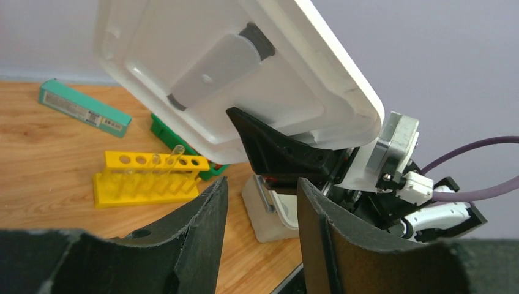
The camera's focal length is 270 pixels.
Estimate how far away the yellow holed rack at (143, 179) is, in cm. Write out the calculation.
True size ~ 22.7 cm
Opposite edges: (93, 180), (198, 172)
Size in pixels = sqrt((198 - 93)**2 + (180 - 172)**2) = 105 px
Depth = focal length * true size / size in pixels = 270 * 22.7 / 105 = 58.4 cm
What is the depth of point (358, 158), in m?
0.22
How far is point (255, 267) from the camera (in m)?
0.66
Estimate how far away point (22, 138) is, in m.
0.53
